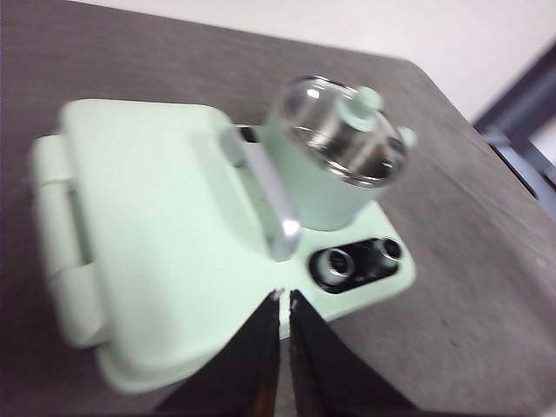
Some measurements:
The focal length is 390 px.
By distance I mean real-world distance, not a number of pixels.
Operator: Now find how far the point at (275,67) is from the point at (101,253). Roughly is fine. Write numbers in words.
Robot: Fifty-four centimetres
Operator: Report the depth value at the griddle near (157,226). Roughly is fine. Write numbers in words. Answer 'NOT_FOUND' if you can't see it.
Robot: Thirty-one centimetres
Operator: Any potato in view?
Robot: No
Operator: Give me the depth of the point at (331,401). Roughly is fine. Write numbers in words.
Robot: Seven centimetres
